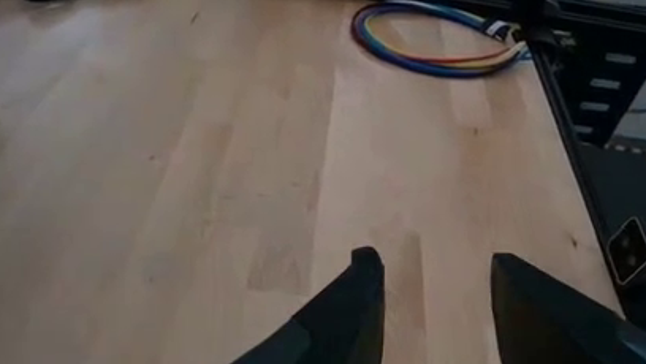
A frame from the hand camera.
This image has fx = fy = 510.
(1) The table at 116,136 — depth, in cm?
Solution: Somewhere near 47.0 centimetres.
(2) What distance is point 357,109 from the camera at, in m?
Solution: Around 0.522 metres.
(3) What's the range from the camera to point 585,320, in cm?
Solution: 6.9 centimetres or so.
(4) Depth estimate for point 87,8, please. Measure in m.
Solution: That's 0.613 metres.
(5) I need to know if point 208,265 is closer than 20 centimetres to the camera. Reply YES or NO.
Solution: NO.
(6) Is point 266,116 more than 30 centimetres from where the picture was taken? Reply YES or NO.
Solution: YES.
